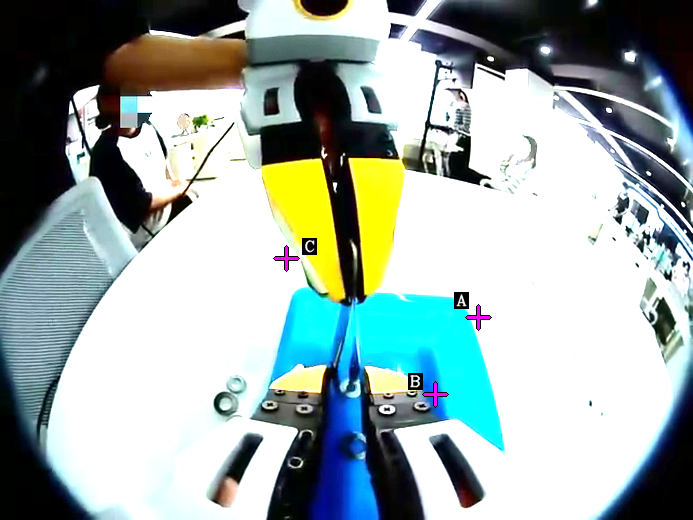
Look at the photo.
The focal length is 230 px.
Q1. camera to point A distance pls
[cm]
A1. It's roughly 20.5 centimeters from the lens.

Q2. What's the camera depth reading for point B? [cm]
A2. 13.9 centimeters.

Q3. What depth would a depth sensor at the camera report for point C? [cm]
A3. Depth: 25.7 centimeters.

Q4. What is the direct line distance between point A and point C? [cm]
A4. Looks like 22.1 centimeters.

